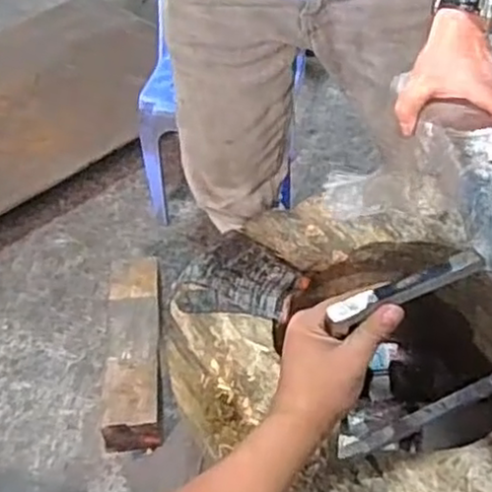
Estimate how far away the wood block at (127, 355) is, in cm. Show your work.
Edge pixels: (130, 259), (133, 451)
Physical size ≈ 34.5 cm
Size in the image = √((133 - 130)² + (451 - 259)²) = 192 px
Focal length ≈ 700 px
Distance from the camera = focal length · physical size / size in the image = 700 · 34.5 / 192 = 125.8 cm
